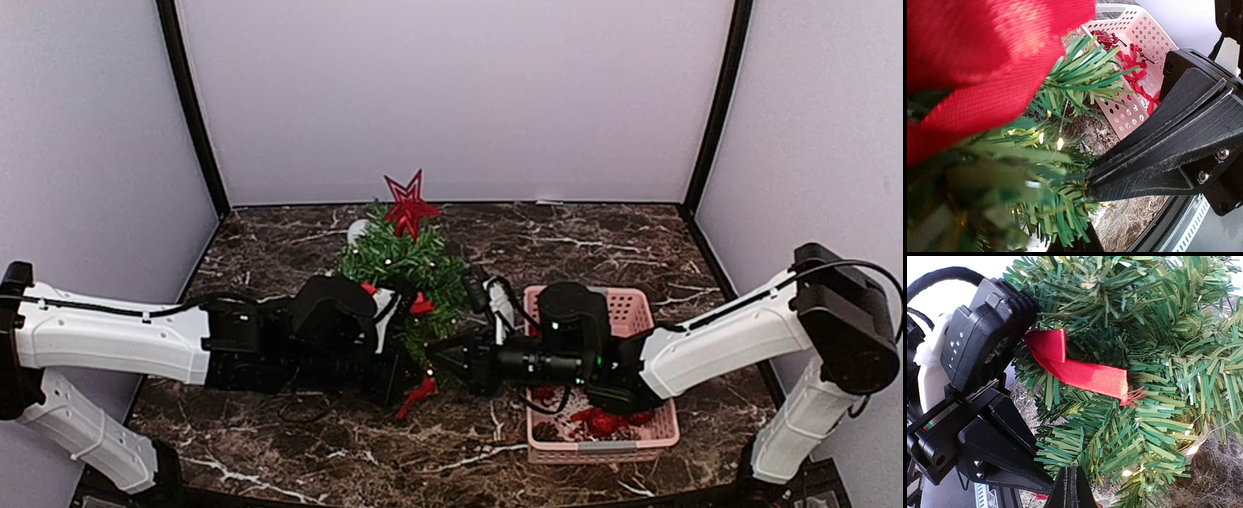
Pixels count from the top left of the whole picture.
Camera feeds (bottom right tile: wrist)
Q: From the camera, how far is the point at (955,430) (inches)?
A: 3 inches
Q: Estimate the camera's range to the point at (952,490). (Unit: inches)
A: 14 inches
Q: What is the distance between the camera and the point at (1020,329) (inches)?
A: 3 inches
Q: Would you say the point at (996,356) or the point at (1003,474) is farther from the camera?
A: The point at (1003,474)
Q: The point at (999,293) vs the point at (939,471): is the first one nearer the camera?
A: Yes
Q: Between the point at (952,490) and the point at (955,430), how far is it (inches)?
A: 18 inches
